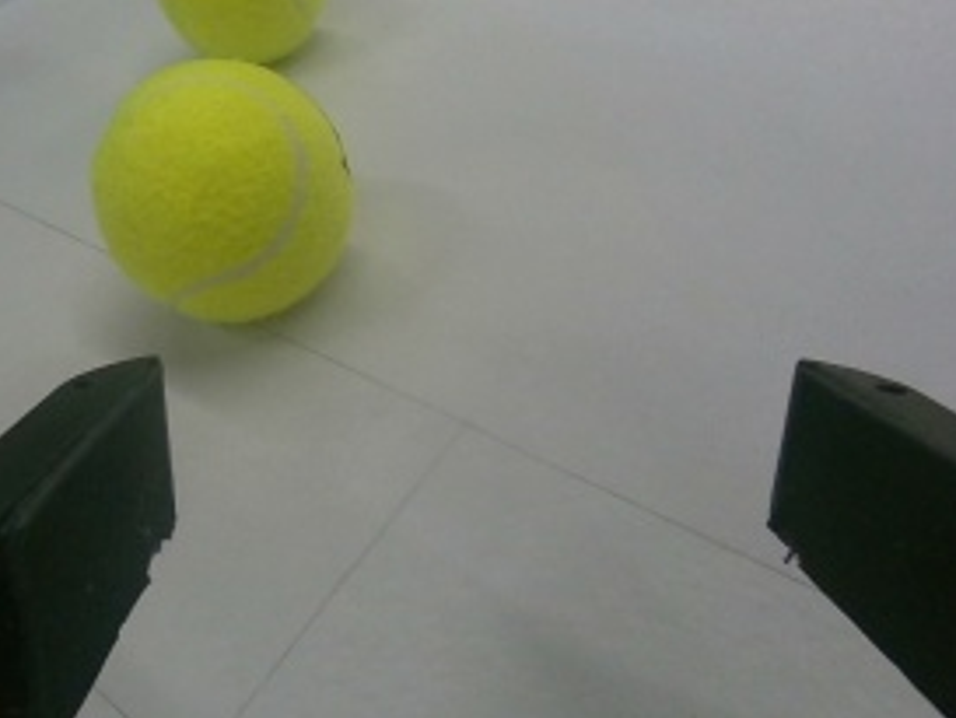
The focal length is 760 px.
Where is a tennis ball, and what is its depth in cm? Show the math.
Position in the image: (218, 159)
Edges: (180, 64), (263, 313)
Apparent size = sqrt((263 - 180)^2 + (313 - 64)^2) = 262 px
True size ≈ 6.3 cm
Depth = focal length * true size / apparent size = 760 * 6.3 / 262 = 18.3 cm
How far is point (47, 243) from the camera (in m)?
0.257
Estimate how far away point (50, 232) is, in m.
0.261
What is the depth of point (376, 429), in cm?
18.6
